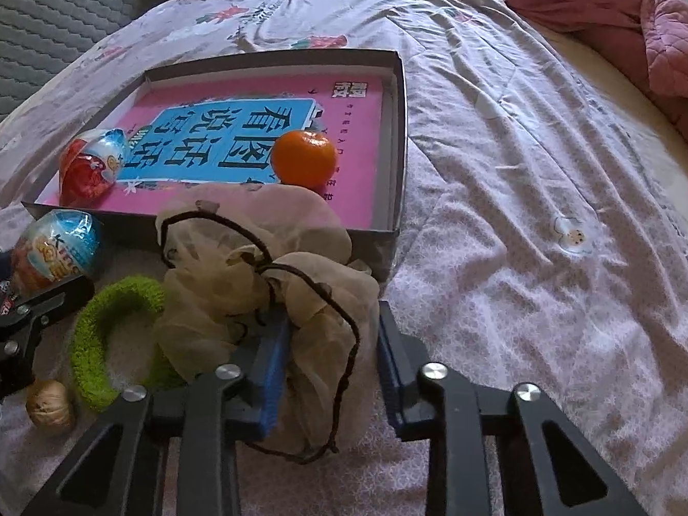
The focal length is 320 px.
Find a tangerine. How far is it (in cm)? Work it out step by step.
Location: (303, 157)
Opposite edges: (271, 151), (336, 165)
Span in the image = √((336 − 271)² + (165 − 151)²) = 66 px
True span ≈ 3.8 cm
Depth = focal length × true span / span in the image = 320 × 3.8 / 66 = 18.4 cm
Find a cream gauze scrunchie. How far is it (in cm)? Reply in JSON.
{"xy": [214, 282], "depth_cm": 10.6}
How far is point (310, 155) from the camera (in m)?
0.17
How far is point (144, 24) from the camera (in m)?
0.56
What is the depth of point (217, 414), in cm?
6.0
